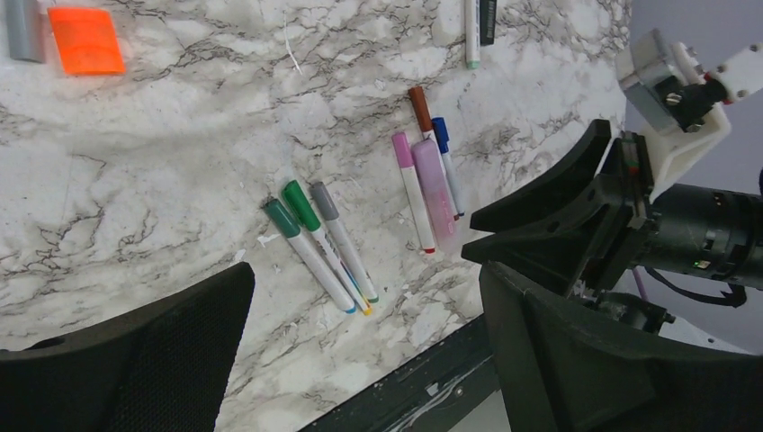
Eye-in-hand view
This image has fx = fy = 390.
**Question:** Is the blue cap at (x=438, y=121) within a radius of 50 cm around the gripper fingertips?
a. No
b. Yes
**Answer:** b.

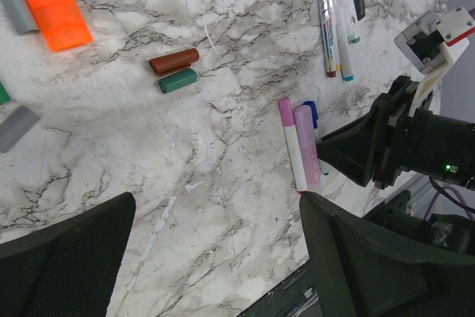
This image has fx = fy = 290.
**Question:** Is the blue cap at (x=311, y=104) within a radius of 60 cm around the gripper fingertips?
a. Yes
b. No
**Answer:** a.

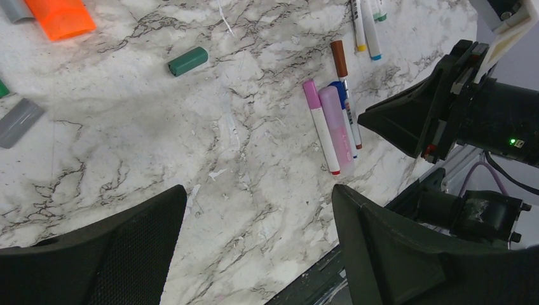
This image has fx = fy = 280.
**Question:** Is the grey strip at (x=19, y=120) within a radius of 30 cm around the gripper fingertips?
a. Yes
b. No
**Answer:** a.

